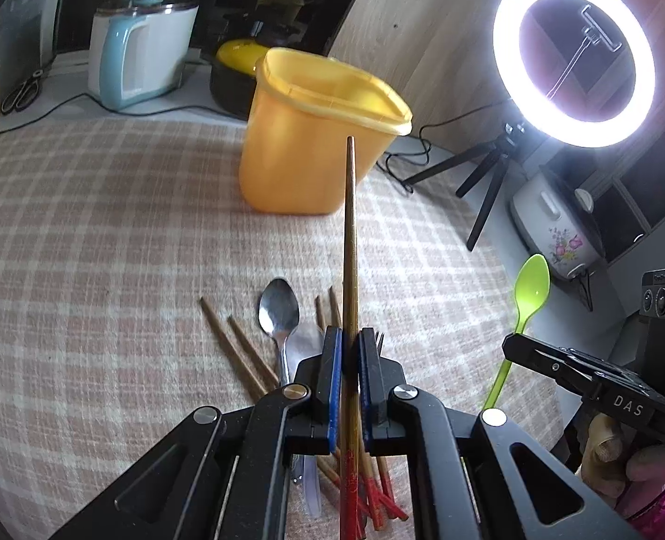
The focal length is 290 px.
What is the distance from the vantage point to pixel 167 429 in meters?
0.157

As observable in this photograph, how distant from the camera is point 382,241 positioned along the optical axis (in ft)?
1.151

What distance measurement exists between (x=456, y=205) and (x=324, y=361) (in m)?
0.487

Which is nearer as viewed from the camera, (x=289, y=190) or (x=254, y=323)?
(x=254, y=323)

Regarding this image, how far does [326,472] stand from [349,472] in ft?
0.406

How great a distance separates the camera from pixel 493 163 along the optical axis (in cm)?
39.0

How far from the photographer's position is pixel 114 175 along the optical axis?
0.769 ft

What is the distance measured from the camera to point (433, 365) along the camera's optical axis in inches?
11.15

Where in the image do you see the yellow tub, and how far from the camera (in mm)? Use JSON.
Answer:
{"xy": [318, 140], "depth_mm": 220}

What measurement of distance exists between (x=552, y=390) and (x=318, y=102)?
0.510 m

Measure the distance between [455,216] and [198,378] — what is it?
1.496 ft

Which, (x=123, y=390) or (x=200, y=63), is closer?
(x=123, y=390)

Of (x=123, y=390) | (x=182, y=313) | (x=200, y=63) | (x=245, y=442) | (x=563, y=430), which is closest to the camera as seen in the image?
(x=245, y=442)

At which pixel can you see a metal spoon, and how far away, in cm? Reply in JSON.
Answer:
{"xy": [279, 309], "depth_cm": 24.4}

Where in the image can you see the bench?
(89, 248)

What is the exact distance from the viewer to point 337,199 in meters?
0.309

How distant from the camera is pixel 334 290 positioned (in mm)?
283

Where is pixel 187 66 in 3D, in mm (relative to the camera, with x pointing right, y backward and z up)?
(-287, -403, 391)

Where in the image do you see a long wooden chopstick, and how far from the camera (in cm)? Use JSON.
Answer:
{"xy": [350, 257], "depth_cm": 13.2}

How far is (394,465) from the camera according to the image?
207 millimetres

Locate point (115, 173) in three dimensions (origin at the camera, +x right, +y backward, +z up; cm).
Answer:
(-23.9, -23.7, 10.3)
